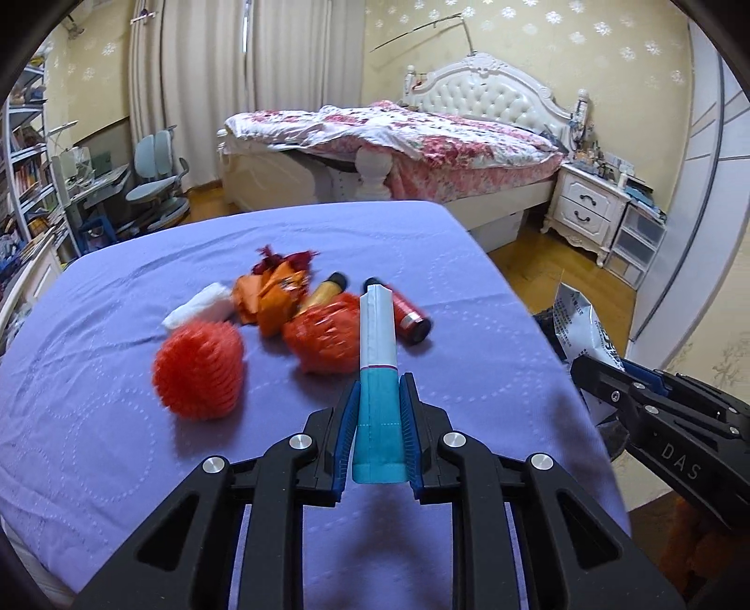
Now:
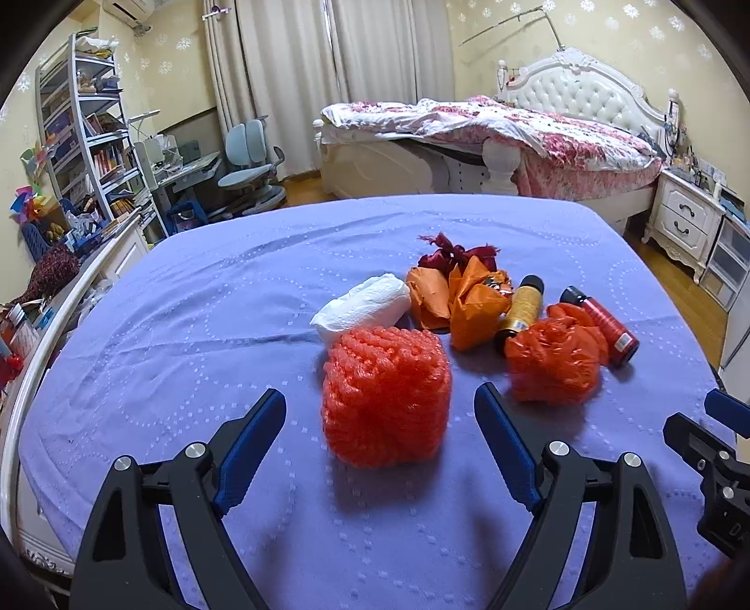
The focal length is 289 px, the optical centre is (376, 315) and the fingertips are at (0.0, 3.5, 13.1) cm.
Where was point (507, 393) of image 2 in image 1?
[297, 368]
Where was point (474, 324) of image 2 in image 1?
[268, 315]
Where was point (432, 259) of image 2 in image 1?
[259, 267]
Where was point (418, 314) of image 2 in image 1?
[240, 312]
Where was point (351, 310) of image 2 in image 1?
[185, 312]
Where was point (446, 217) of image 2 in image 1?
[292, 227]
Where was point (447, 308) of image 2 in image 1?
[257, 306]
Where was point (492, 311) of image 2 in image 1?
[278, 303]
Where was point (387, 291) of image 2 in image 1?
[210, 296]
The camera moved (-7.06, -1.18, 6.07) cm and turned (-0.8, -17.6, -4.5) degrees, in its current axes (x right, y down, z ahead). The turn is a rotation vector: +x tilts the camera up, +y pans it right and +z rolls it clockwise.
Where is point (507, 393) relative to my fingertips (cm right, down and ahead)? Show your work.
Match in image 1: (297, 368)
Lens distortion: too large to triangulate
Depth by eye ~ 14.9 cm
Right of the camera ~ 7.5 cm
Down from the camera ~ 4.5 cm
From the fingertips = (right, down, depth) - fingertips = (7.5, 4.5, 14.9) - (0.0, 3.5, 13.1) = (7.5, 1.0, 1.8) cm
Would closing now pinch that exact spot? no
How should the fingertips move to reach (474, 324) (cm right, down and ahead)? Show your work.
Match in image 1: (268, 315)
Lens distortion: too large to triangulate
Depth by eye ~ 15.8 cm
Right of the camera ~ 5.6 cm
Down from the camera ~ 0.5 cm
From the fingertips = (right, down, depth) - fingertips = (5.6, 0.5, 15.8) - (0.0, 3.5, 13.1) = (5.6, -3.0, 2.7) cm
Would closing now pinch that exact spot? no
